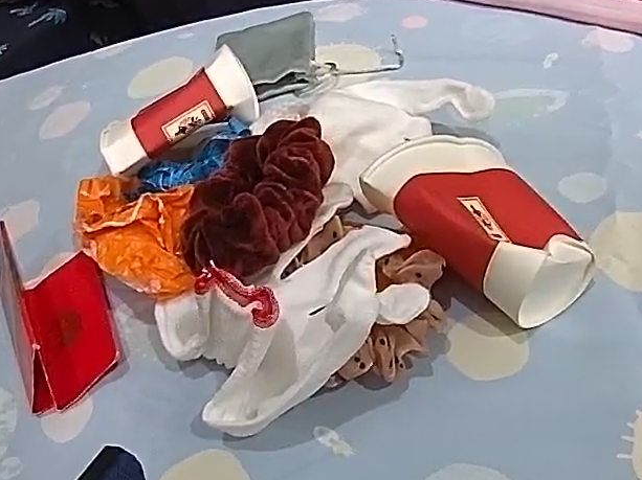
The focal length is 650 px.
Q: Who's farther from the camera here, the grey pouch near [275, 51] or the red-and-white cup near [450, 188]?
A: the grey pouch
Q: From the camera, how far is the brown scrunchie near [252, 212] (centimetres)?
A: 23.6 centimetres
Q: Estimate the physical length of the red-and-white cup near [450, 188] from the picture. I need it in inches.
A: 4.0 inches
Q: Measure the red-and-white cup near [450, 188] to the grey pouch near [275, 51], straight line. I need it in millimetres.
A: 231 millimetres
